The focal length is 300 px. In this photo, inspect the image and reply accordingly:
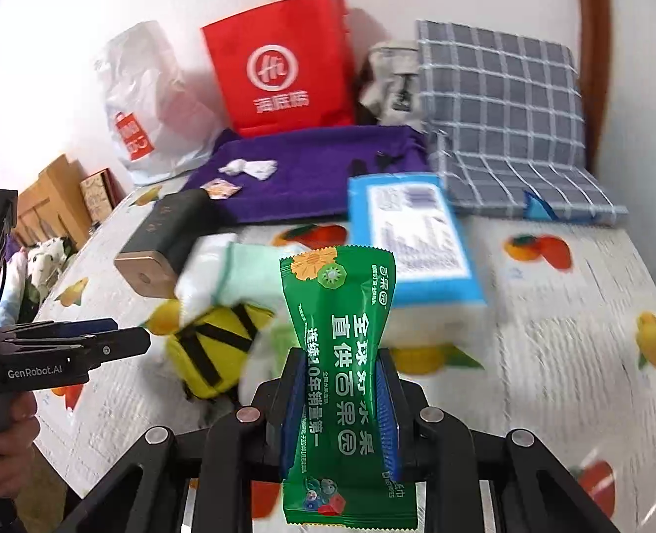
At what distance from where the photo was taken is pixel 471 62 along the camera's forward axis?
32.2cm

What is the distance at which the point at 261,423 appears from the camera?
0.074 metres

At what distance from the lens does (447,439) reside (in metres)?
0.064

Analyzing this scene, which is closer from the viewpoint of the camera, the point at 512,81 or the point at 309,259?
the point at 309,259

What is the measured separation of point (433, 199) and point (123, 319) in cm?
35.4

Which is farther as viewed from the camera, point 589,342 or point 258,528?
point 589,342

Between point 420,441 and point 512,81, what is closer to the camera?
point 420,441

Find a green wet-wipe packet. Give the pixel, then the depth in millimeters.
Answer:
(339,369), 111 millimeters

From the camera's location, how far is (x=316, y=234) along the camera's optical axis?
1.091 feet

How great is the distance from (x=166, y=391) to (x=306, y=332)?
18.8 cm

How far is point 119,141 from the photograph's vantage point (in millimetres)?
478

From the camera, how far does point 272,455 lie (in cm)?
6.6

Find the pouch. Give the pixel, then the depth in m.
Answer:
(216, 349), 0.219 m

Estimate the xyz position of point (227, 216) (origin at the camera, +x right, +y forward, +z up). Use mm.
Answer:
(-125, 361, 63)

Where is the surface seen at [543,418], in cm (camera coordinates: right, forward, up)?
(15.1, 15.4, -10.6)

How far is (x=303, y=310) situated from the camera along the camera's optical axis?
0.124m

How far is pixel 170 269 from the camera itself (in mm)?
277

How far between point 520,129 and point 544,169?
68 millimetres

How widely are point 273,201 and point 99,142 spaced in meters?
0.797
